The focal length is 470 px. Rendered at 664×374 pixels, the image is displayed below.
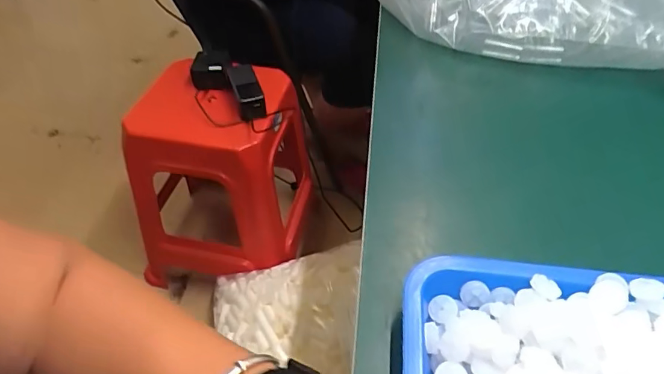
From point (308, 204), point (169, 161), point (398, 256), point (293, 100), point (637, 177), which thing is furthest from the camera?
point (308, 204)

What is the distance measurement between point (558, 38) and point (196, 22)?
1017 millimetres

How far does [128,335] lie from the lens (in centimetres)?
26.1

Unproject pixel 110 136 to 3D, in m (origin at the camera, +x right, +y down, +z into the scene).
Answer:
(-0.836, -0.190, 1.778)

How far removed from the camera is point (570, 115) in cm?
55.0

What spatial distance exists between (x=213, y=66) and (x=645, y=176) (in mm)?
834

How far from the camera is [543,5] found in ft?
2.041

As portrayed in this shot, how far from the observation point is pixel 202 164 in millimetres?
950

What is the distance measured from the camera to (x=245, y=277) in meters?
1.042

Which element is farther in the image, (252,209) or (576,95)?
(252,209)

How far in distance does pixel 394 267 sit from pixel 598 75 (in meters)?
0.398

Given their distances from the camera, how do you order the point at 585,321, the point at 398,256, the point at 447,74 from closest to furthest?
the point at 585,321 → the point at 398,256 → the point at 447,74

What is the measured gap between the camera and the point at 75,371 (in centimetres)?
26.9

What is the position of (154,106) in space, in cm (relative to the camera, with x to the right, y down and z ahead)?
(-36.6, -16.6, 97.2)

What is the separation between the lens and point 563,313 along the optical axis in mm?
312

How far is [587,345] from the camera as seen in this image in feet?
0.960

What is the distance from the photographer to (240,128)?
937mm

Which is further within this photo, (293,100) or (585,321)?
(293,100)

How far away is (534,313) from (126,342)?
255 mm

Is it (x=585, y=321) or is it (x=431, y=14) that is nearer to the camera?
(x=585, y=321)

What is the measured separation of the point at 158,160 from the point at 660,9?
2.886ft

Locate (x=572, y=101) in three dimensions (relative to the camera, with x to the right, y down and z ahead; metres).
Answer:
(0.288, -0.102, 0.565)

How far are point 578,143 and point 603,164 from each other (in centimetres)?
3.5
